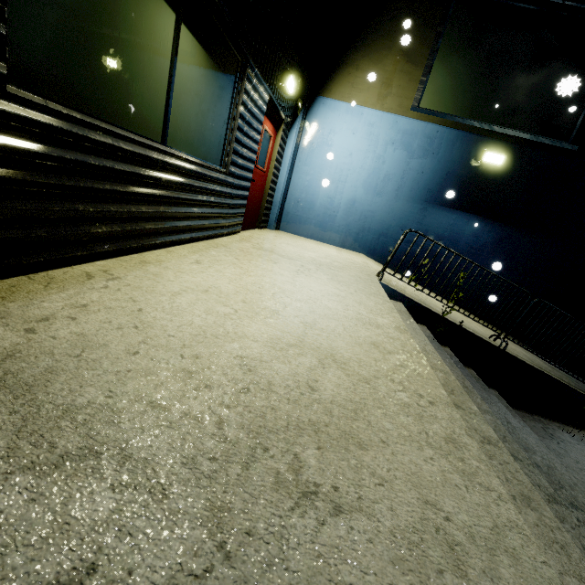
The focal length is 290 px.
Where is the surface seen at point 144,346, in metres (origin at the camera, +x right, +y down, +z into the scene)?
(-0.73, 0.27, 1.45)

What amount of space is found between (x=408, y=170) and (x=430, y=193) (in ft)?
2.71

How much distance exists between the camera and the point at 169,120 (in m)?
2.89

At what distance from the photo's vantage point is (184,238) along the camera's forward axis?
3.67 m

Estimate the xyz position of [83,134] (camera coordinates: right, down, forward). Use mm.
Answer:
(-1386, -1046, 1940)

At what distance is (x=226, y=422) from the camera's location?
112 centimetres

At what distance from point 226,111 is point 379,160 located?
4865 mm

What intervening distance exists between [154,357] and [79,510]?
0.71 m

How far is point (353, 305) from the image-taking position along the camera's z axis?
10.1 feet

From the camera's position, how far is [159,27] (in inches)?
97.3

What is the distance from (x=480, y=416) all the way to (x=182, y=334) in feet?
7.14

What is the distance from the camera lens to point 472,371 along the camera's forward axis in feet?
16.2

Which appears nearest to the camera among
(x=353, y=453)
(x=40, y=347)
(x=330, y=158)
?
(x=353, y=453)

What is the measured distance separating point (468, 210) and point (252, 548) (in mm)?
8740

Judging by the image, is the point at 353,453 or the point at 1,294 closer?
the point at 353,453

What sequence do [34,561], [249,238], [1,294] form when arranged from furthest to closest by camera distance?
[249,238], [1,294], [34,561]

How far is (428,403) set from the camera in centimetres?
163

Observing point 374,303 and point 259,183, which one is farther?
point 259,183

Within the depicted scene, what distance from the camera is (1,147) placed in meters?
1.51

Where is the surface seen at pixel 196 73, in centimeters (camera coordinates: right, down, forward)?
(-103, -236, 316)

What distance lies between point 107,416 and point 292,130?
772cm

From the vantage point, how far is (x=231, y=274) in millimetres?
3010

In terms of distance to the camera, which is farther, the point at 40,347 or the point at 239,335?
the point at 239,335
